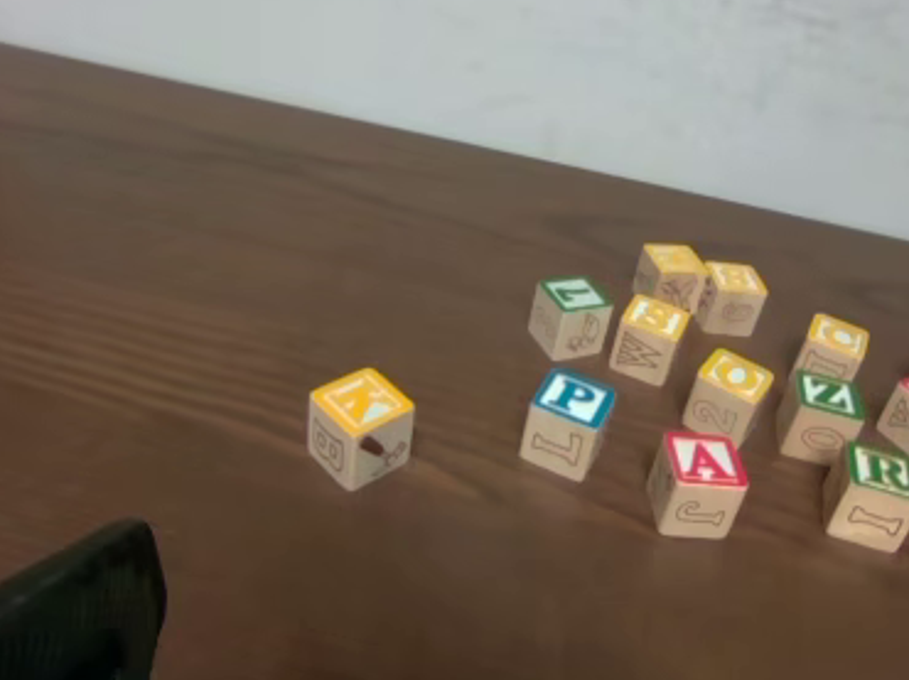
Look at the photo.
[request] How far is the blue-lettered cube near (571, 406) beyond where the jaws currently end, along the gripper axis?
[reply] 20.3 cm
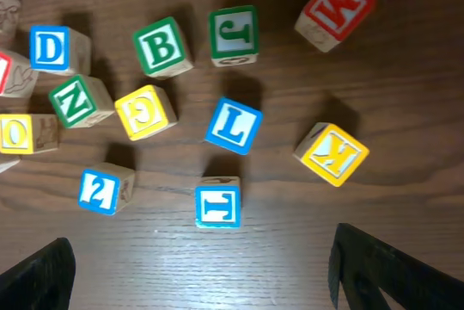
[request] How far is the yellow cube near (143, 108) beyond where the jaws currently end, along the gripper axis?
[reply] 11.4 cm
